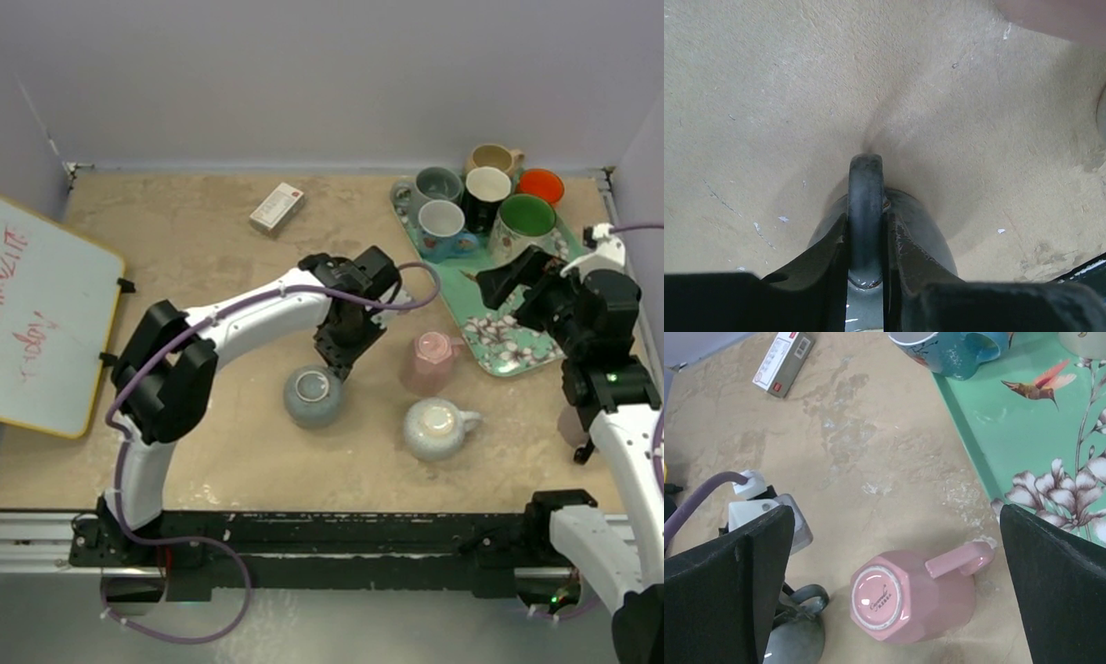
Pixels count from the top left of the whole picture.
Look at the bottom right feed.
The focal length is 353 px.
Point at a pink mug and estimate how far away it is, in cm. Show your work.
Pixel: (916, 596)
Opposite edges: (918, 551), (928, 639)
Size in the image = sqrt((928 - 918)**2 + (639 - 551)**2) = 89 px
True size ~ 6.9 cm
Distance = focal length * true size / size in the image = 353 * 6.9 / 89 = 27.4 cm
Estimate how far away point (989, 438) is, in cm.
36.9
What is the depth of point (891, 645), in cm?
37.5
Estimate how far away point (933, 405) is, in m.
0.42
